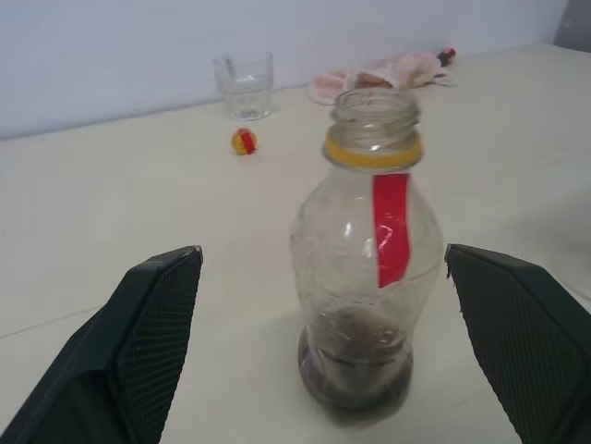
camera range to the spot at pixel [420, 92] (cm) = 55.3
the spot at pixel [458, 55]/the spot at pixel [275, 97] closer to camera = spot at pixel [275, 97]
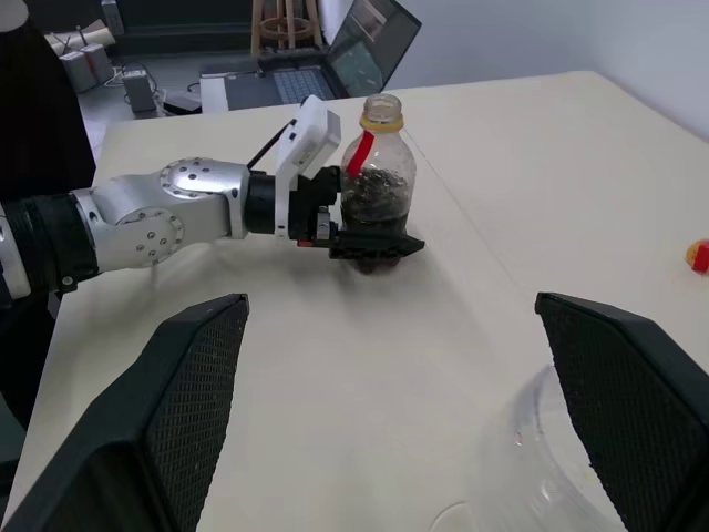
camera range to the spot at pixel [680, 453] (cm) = 6.0
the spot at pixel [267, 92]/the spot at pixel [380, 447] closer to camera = spot at pixel [380, 447]
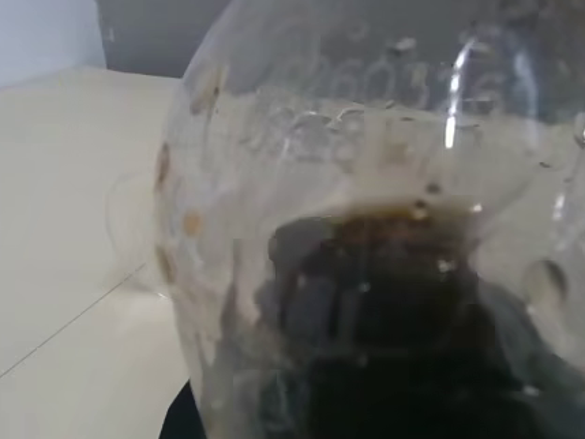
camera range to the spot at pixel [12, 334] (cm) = 23.8
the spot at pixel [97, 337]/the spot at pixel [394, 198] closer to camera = spot at pixel [394, 198]
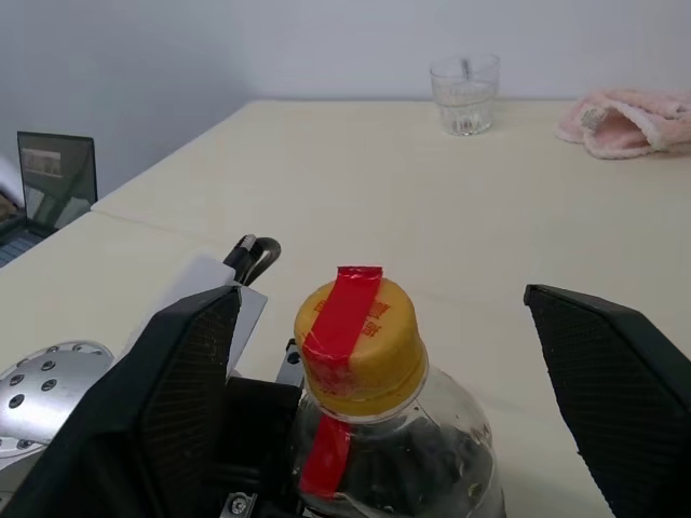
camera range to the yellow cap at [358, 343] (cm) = 8.8
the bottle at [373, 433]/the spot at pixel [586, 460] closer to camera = spot at pixel [586, 460]
